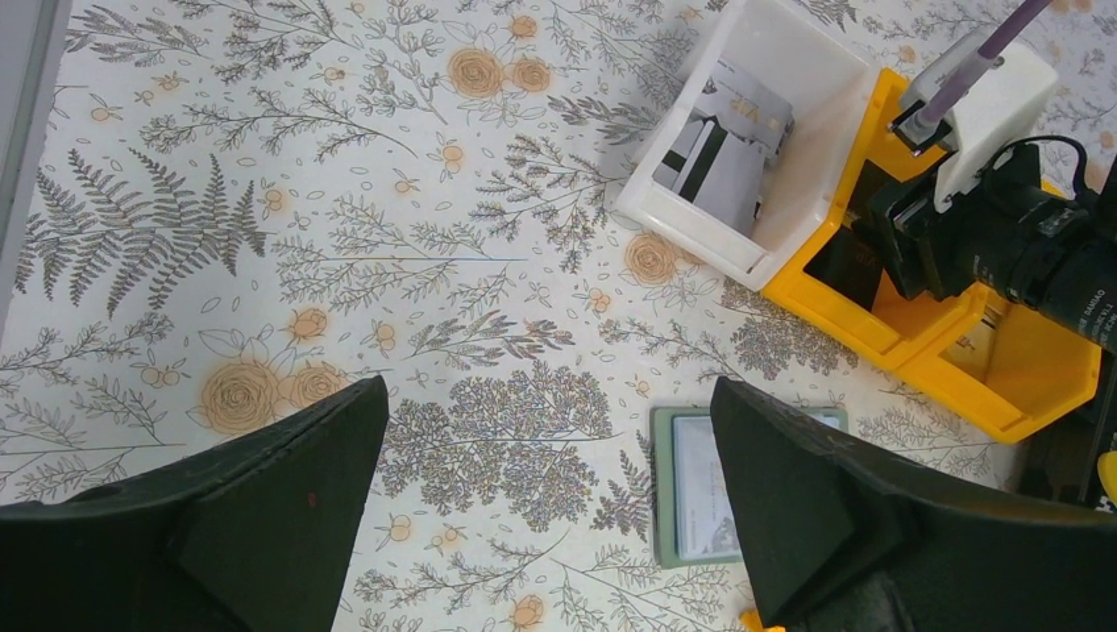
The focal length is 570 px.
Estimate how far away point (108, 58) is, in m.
0.34
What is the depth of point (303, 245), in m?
0.35
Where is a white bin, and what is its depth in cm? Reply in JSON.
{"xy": [769, 40], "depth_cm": 41.3}
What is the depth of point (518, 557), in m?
0.35
